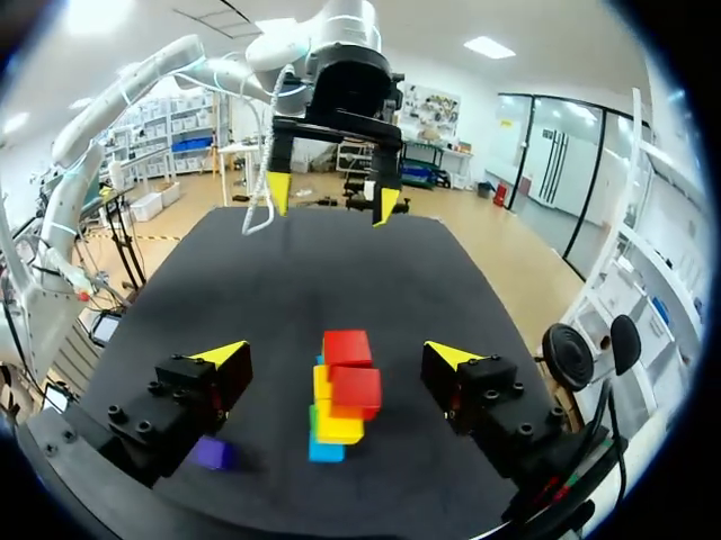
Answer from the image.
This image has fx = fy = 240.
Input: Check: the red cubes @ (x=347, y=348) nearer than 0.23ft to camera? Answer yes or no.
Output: no
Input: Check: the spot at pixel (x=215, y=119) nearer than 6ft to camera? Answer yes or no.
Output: no
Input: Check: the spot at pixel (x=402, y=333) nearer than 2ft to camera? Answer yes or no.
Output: yes
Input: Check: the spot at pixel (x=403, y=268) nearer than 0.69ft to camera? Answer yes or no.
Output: no
